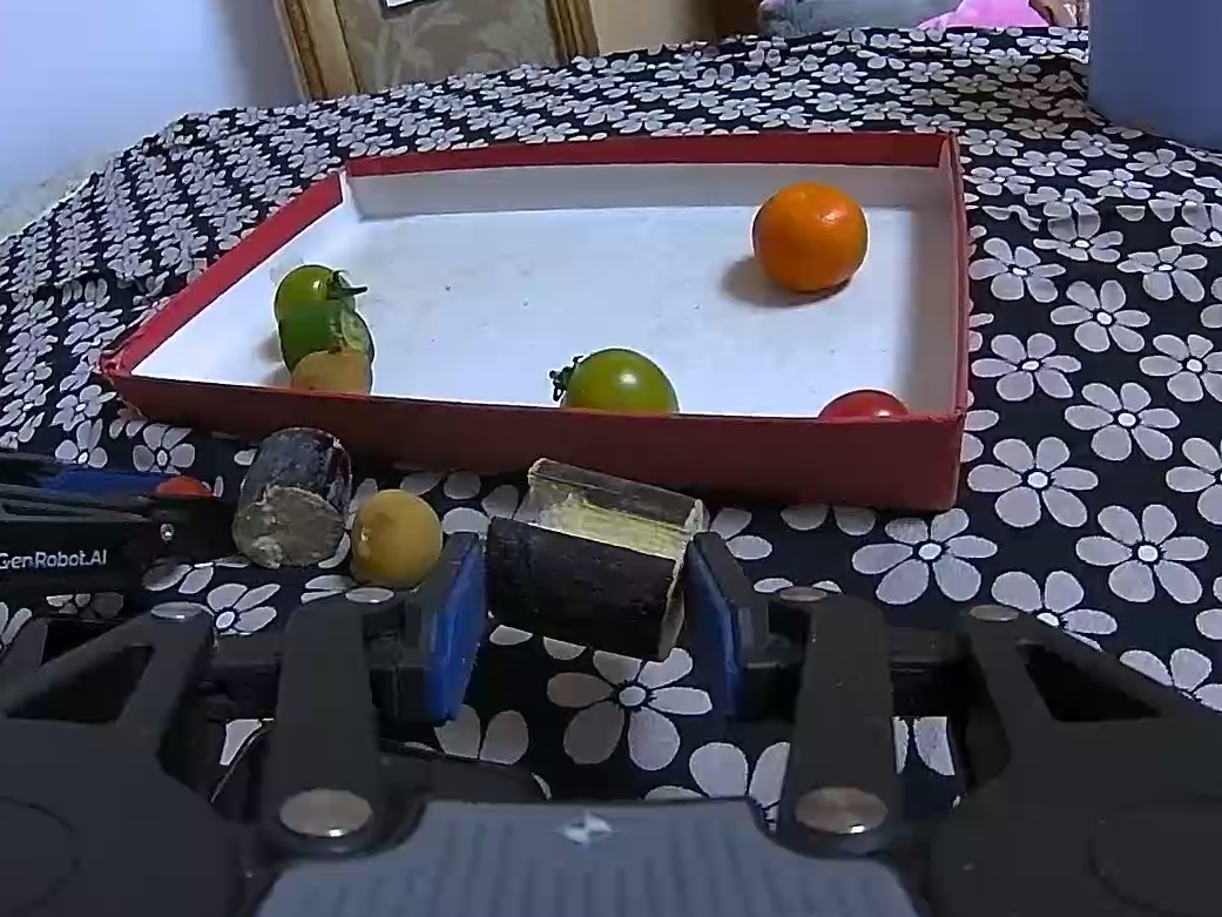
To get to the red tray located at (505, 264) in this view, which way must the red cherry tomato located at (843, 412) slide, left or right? Left.
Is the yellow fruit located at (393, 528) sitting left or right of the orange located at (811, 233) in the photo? Left.
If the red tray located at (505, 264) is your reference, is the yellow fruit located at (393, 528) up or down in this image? Down.
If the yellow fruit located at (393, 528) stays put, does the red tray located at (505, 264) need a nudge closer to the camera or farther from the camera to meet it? Closer.
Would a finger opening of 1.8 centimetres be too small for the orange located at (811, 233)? Yes.
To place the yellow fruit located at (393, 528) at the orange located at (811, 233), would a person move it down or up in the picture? Up.
